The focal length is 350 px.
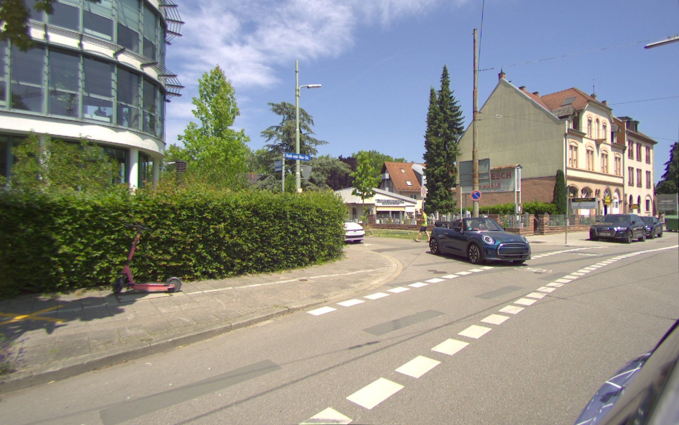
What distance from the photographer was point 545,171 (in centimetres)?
3529

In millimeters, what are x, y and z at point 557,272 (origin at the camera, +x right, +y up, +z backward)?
(5644, -1552, -8891)

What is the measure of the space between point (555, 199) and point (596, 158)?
850cm

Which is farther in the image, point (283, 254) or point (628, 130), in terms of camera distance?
point (628, 130)

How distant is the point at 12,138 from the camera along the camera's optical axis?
12.3 meters

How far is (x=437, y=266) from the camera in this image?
9818mm

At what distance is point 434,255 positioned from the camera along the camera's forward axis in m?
12.6

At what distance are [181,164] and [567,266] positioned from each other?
64.5ft

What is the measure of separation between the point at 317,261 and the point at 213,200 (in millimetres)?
3471

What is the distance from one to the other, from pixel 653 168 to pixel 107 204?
64.1 m

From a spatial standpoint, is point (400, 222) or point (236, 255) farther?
point (400, 222)

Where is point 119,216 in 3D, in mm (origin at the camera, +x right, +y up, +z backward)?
(-4079, -139, -6645)

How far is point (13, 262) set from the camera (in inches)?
234

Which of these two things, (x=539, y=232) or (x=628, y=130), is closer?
(x=539, y=232)

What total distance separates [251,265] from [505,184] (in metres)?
21.2

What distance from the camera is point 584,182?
35.8 m

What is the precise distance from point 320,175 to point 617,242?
5488 cm

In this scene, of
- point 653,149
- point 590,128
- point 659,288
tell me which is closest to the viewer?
point 659,288

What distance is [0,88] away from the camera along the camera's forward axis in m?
3.72

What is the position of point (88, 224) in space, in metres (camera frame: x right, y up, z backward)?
(-4.46, -0.28, -6.36)

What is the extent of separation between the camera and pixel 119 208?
667 cm

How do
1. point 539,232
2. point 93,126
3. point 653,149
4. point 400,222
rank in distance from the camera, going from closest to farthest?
point 93,126
point 539,232
point 400,222
point 653,149

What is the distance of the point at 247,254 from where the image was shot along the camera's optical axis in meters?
8.29
